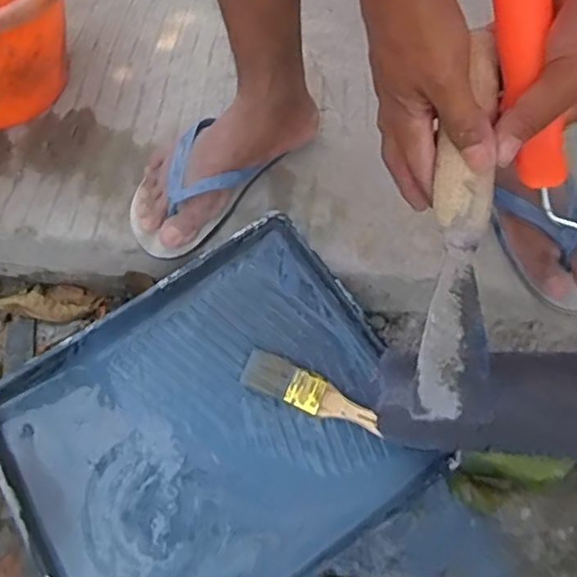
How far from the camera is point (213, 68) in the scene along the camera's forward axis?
758 mm

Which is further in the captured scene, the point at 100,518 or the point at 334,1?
the point at 334,1

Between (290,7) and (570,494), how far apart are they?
20.82 inches

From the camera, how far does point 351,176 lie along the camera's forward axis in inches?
27.27

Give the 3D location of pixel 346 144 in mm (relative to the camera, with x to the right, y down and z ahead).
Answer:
(66, -169, 722)

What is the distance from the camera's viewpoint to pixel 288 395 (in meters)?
0.610

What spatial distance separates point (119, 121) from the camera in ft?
2.323

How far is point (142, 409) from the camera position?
616mm

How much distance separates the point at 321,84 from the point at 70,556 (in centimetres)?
57.7

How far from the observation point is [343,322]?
63.1 centimetres

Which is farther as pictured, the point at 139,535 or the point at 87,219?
the point at 87,219

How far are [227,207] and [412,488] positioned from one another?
0.311 meters

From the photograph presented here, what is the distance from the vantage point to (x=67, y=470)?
0.579 metres

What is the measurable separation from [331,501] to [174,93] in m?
0.482

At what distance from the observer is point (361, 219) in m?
0.672

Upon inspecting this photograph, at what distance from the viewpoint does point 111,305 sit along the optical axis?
70.2 cm

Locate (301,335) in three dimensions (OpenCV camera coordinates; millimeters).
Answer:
(10, 43, 633)

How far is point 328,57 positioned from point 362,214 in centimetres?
26.1

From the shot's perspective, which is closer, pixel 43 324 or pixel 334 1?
pixel 43 324

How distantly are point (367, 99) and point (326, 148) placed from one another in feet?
0.307

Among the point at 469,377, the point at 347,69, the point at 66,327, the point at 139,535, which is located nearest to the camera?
the point at 469,377

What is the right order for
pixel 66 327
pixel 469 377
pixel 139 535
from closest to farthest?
pixel 469 377 < pixel 139 535 < pixel 66 327

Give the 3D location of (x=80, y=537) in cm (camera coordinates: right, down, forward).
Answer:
(-18.2, 21.3, 55.5)
